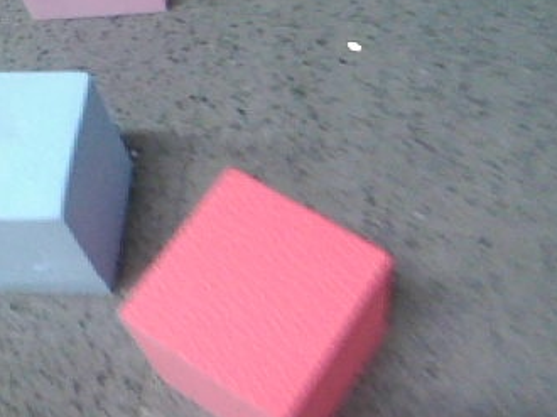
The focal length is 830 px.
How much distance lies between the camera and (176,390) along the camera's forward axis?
29.7 centimetres

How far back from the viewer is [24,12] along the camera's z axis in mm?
390

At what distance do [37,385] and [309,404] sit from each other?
11.4 cm

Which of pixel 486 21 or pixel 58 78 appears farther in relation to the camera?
pixel 486 21

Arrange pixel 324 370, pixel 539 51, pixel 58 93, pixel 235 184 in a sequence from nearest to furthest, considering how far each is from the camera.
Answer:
pixel 324 370 < pixel 235 184 < pixel 58 93 < pixel 539 51

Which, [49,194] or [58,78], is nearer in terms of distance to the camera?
[49,194]

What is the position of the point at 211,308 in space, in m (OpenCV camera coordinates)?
(-0.020, 0.030, 0.245)

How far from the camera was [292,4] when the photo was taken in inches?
15.02

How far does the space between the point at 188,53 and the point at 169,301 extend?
0.519 ft

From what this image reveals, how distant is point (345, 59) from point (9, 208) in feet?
0.535

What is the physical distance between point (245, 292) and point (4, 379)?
0.114m

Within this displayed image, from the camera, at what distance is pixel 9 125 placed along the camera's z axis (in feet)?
0.931

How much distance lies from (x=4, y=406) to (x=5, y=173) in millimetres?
87

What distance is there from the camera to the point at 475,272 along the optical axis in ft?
1.019

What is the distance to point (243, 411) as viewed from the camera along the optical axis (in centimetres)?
24.8

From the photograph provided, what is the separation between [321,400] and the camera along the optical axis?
10.07 inches

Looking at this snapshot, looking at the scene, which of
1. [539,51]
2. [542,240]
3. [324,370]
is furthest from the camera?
[539,51]

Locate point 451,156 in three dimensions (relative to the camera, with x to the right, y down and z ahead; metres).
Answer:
(0.069, -0.021, 0.336)

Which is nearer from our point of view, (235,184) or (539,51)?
(235,184)

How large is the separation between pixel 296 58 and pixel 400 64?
4.5 cm

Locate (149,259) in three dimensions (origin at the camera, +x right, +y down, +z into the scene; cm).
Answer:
(-5.1, 2.0, 32.3)

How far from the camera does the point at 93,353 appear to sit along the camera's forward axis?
0.306m

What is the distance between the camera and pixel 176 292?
0.248m
